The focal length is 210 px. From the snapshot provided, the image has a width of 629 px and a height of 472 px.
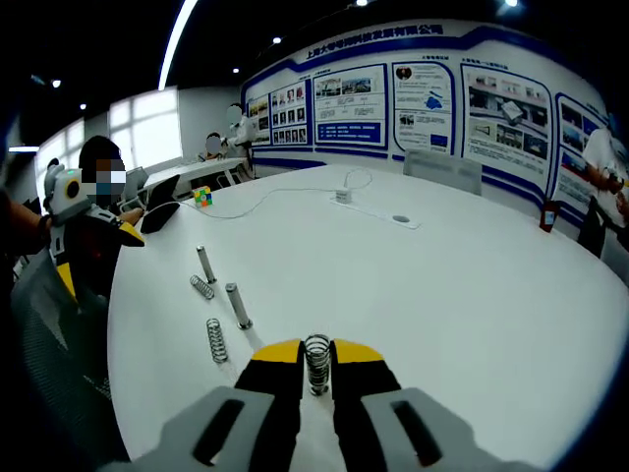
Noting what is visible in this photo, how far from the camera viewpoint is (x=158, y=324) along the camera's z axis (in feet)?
0.617

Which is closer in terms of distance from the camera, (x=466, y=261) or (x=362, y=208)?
(x=466, y=261)

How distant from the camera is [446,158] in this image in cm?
83.3

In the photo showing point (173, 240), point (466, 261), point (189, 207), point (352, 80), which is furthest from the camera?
point (352, 80)

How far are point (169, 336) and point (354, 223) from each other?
0.383 metres

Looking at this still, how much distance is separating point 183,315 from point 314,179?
704 mm

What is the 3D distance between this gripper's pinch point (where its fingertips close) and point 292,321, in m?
0.095

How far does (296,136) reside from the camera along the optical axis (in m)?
2.965

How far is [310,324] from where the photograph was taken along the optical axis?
8.19 inches

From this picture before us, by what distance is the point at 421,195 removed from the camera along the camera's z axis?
2.090 feet

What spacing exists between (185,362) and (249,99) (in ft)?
15.738

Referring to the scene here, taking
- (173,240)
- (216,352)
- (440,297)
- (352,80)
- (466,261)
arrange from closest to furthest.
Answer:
(216,352) < (440,297) < (466,261) < (173,240) < (352,80)

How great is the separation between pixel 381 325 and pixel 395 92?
2.307m

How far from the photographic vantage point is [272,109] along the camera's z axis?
309.8 centimetres

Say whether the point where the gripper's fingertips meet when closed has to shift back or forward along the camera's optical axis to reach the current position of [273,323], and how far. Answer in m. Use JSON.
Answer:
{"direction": "forward", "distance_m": 0.084}

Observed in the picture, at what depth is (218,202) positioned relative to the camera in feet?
2.001

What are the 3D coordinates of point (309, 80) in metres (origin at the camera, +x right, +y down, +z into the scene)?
(-0.131, -2.342, 2.313)

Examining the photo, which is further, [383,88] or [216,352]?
[383,88]

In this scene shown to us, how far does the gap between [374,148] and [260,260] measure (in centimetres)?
225.8

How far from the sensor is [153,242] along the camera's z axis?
1.265 ft

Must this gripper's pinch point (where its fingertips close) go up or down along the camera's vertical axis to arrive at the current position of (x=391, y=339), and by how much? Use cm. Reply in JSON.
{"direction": "down", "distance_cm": 3.7}

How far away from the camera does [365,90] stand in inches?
73.13

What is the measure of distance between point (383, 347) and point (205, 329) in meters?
0.191

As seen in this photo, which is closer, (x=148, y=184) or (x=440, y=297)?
(x=440, y=297)

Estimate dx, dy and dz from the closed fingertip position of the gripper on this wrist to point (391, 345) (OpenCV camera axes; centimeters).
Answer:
(6.9, 4.0, 5.3)

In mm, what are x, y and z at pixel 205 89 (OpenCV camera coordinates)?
(-2422, -3294, 3065)

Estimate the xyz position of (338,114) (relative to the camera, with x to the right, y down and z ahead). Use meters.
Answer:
(0.259, -1.624, 2.262)
